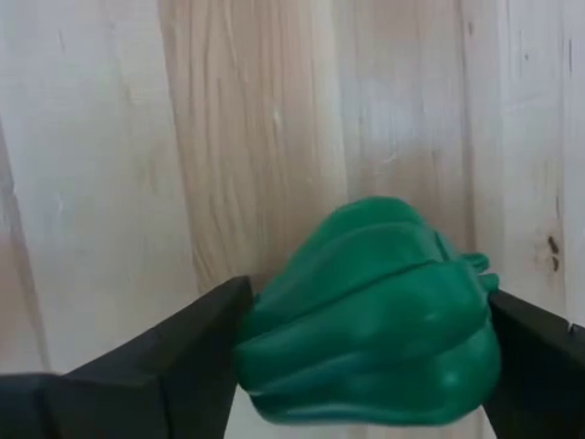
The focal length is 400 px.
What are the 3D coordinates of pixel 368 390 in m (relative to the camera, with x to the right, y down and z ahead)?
(0.014, 0.032, 0.072)

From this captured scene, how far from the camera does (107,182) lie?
0.103 m

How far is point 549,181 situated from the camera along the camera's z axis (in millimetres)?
104

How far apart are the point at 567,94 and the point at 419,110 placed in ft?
0.132

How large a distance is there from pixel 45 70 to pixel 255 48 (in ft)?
0.169

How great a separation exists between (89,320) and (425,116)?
10.4cm

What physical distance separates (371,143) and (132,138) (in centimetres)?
6.1

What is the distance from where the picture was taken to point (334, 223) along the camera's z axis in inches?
3.47

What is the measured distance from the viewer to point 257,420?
112mm

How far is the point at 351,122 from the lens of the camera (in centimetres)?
10.2

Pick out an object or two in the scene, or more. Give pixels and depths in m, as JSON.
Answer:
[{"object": "dark green toy pepper", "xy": [368, 318], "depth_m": 0.069}]

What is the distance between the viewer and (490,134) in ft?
0.336

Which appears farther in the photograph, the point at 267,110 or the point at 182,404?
the point at 267,110

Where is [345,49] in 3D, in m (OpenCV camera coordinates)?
(0.013, -0.043, 0.099)

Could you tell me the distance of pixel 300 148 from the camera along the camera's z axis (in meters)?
0.102

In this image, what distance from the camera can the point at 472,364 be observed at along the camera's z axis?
0.069m
